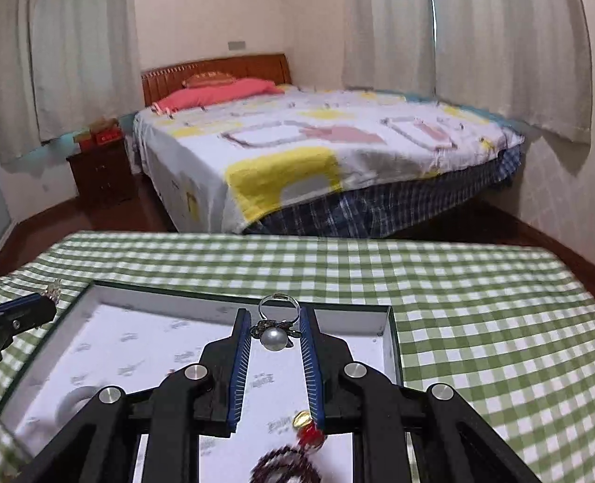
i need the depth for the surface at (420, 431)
6.2 centimetres from the camera.

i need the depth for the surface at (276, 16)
219.8 centimetres from the camera.

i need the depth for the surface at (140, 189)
200.2 centimetres from the camera.

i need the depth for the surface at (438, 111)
112.9 centimetres from the camera.

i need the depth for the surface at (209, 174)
47.6 centimetres from the camera.

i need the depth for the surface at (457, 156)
77.5 centimetres from the camera.

